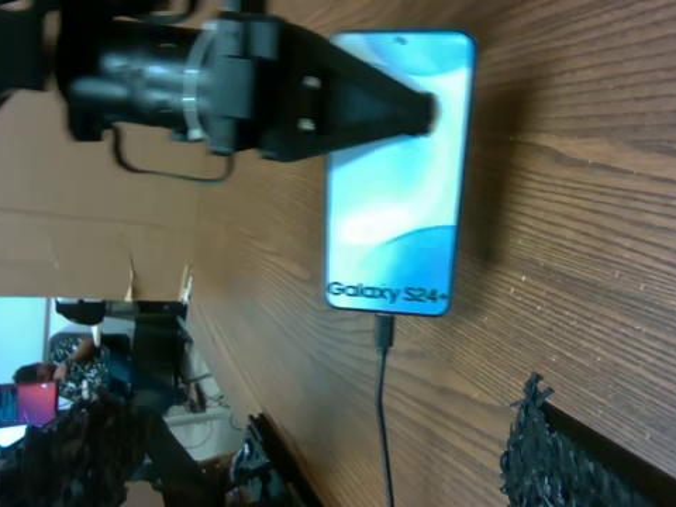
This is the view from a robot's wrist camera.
Measured sideways from the fingers, the position of the phone is thirty-six millimetres to the right.
To be level with the phone, the gripper must still advance one hundred seventy-two millimetres.
In the gripper's frame, the phone sits relative to its pointing line, up or down, at five millimetres up.
